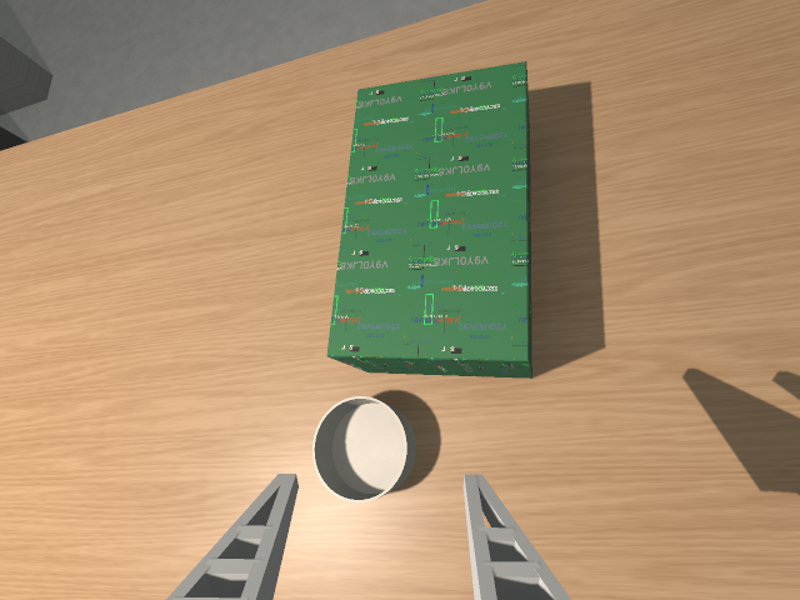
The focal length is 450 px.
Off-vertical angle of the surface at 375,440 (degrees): 90
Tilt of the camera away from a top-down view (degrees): 24
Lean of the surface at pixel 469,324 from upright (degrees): 90
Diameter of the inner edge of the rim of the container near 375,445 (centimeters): 7
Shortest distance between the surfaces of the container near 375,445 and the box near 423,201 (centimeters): 2
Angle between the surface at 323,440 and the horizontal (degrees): 87
